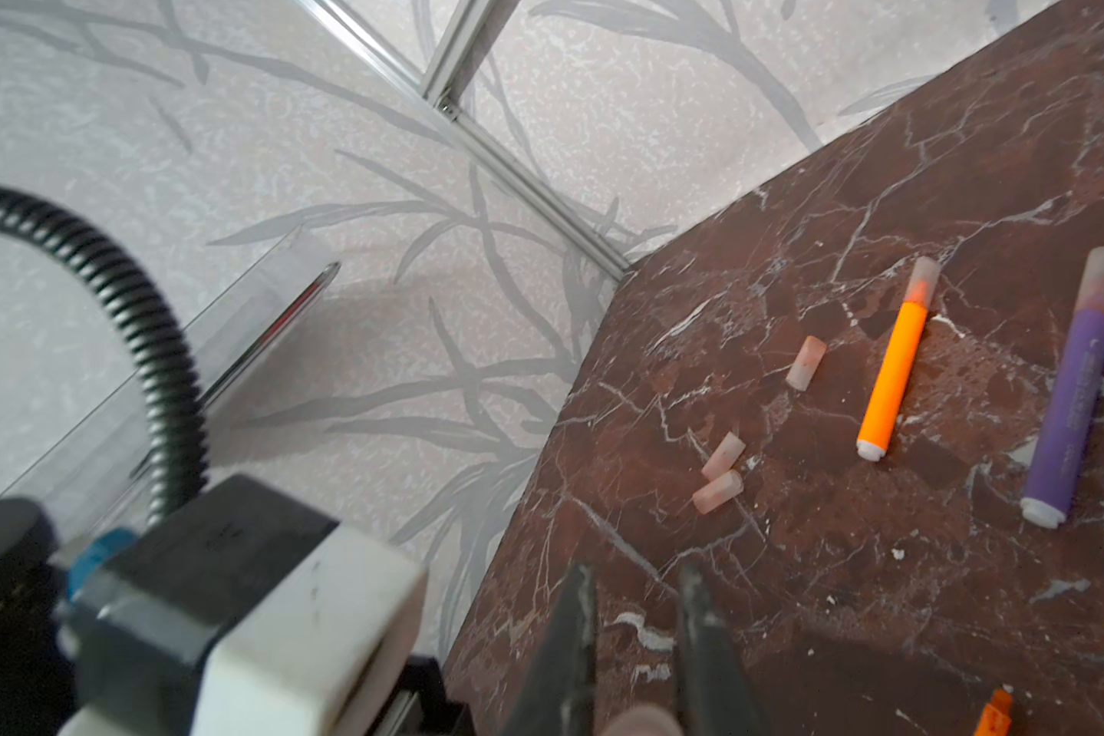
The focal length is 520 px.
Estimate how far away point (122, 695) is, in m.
0.082
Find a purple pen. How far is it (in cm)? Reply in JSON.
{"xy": [1049, 490], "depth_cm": 21.5}
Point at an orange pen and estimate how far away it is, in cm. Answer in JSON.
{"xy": [874, 433], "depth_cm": 29.5}
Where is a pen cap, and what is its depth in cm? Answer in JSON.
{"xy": [1100, 289], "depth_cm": 24.9}
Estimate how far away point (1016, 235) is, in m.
0.317
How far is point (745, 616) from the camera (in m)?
0.304
